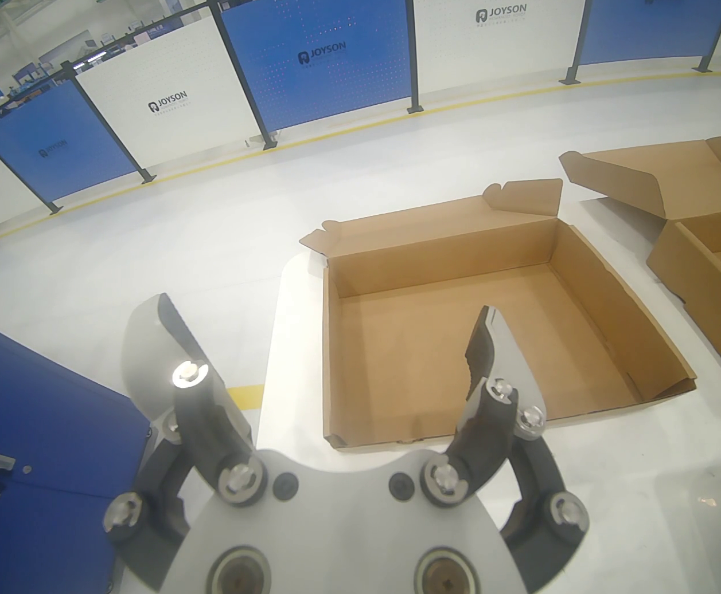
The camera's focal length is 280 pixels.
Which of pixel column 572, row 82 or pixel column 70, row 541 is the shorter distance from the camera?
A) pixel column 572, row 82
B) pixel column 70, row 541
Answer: B) pixel column 70, row 541
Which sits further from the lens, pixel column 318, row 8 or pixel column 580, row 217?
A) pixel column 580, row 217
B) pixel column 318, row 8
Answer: B) pixel column 318, row 8
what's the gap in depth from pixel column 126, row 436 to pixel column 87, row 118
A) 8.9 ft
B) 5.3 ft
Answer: B) 5.3 ft
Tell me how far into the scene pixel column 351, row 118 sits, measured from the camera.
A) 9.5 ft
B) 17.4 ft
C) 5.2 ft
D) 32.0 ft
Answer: A) 9.5 ft
